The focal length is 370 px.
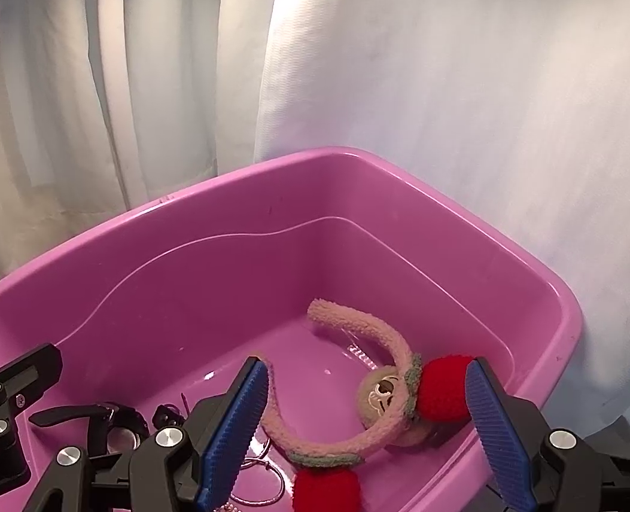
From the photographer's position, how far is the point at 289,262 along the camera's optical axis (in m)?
0.349

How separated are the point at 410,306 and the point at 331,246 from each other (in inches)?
3.80

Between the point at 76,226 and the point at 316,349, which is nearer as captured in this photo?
the point at 316,349

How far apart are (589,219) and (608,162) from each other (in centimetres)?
3.7

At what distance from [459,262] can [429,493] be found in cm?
17.9

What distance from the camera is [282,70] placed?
0.829 feet

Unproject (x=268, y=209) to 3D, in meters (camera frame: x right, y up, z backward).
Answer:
(-0.039, 0.038, -0.303)

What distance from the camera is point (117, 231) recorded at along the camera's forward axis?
22.9 centimetres

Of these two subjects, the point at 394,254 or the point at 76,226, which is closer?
the point at 394,254

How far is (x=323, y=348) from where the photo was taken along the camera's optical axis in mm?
377

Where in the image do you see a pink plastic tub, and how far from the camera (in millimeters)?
(126,230), 234 millimeters

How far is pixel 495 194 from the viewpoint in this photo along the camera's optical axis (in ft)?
0.841

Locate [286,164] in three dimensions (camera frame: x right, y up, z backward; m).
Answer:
(-0.024, 0.073, -0.290)

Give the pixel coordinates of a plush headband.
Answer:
(359, 323)

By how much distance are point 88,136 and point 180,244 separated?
0.795 feet

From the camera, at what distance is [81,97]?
1.091ft

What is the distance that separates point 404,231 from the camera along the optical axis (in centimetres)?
29.2

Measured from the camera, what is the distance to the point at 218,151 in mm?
454

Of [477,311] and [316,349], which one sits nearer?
[477,311]
